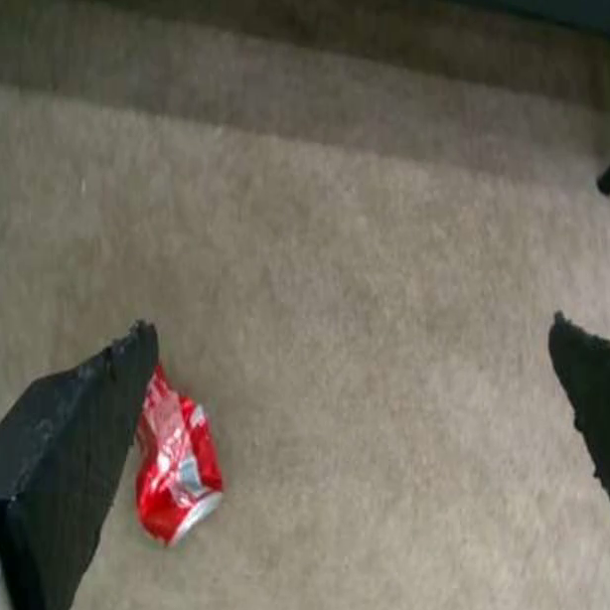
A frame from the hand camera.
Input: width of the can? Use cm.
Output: 6.4
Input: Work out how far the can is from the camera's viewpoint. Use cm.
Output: 40.9
